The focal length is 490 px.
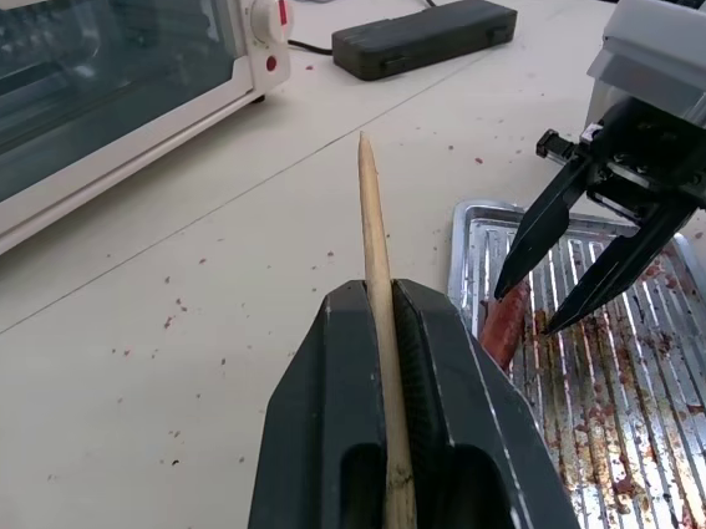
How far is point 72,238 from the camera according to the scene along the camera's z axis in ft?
1.09

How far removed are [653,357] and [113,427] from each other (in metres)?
0.26

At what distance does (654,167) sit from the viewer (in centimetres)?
20.4

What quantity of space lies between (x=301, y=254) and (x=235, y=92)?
17.3cm

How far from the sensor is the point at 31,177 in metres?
0.29

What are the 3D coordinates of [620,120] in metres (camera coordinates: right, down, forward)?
(0.111, -0.060, 0.207)

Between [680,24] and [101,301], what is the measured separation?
299 millimetres

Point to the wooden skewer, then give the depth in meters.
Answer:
(375, 239), 0.111 meters

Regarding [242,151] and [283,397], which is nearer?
[283,397]

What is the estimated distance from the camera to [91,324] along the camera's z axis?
0.894ft

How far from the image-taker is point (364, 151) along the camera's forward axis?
6.53 inches

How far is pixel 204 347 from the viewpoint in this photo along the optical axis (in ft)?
0.83

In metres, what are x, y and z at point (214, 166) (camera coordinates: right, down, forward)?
(-0.111, -0.079, 0.392)

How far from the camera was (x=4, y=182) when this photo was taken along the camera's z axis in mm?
277

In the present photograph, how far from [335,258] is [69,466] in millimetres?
172

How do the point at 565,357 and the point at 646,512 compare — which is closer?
the point at 646,512

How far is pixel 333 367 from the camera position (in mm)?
67

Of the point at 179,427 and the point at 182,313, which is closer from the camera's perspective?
the point at 179,427
